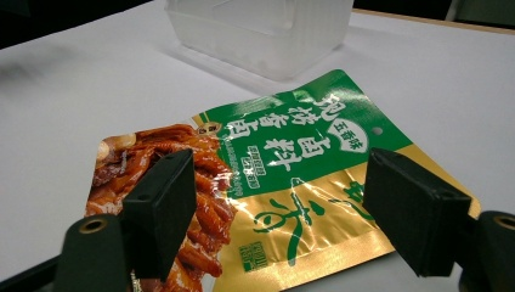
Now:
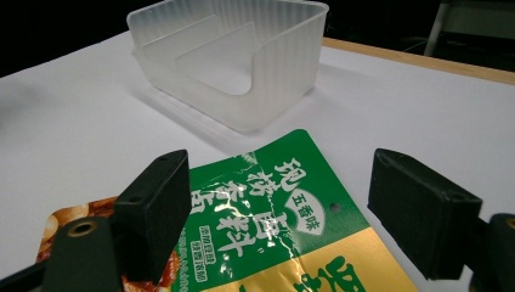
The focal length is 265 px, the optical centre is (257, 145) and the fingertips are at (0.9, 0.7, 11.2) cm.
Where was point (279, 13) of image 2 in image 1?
out of view
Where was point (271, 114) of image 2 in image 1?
[305, 63]
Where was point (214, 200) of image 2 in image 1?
[258, 126]
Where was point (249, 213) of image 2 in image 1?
[293, 137]
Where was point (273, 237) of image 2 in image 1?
[319, 156]
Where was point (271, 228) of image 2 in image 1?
[315, 149]
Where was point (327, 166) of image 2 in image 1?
[366, 99]
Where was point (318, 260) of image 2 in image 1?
[364, 171]
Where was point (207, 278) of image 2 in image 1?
[259, 185]
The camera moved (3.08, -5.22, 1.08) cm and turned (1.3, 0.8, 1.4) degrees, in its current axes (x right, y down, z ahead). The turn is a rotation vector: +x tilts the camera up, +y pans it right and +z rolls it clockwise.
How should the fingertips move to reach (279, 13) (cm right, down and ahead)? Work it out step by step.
Same point in image 1: out of view, so can't triangulate
Depth ≈ 31.4 cm
Right of the camera = (x - centre x) * depth / focal length = (279 - 257) * 31.4 / 265 = 2.6 cm
Down from the camera = (y - centre y) * depth / focal length = (13 - 145) * 31.4 / 265 = -15.6 cm
From the fingertips = (right, down, depth) - fingertips = (2.6, -15.6, 31.4) - (0.9, 0.7, 11.2) = (1.7, -16.3, 20.2) cm
Between the fingers? no
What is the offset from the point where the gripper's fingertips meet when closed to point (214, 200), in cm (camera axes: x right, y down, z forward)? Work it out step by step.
Same point in image 1: (258, 126)
Lens distortion: small
Corrected for the turn = (258, 126) rotated by (-1.3, -0.8, -1.4) degrees = (254, 132)
Disparity in y = 132 - 200 = -68 px
Pixels from centre = 132 - 145 = -13 px
Depth = (focal length * move down - pixels from centre * move ahead) / disparity = (265 * (-5.22) - (-13) * 1.08) / (-68) = (-1383.3 - (-14.04)) / (-68) = -1369.26 / (-68) = 20.1 cm
Right of the camera = (x - centre x) * depth / focal length = (214 - 257) * 20.1 / 265 = -3.3 cm
Down from the camera = (y - centre y) * depth / focal length = (200 - 145) * 20.1 / 265 = 4.2 cm
From the fingertips = (right, down, depth) - fingertips = (-3.3, 4.2, 20.1) - (0.9, 0.7, 11.2) = (-4.2, 3.5, 8.9) cm
Between the fingers? no
